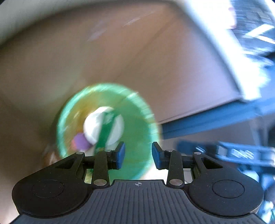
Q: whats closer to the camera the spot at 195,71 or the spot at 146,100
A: spot at 195,71
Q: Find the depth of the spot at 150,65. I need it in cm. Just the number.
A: 50.3
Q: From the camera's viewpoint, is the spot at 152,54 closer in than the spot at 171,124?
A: yes
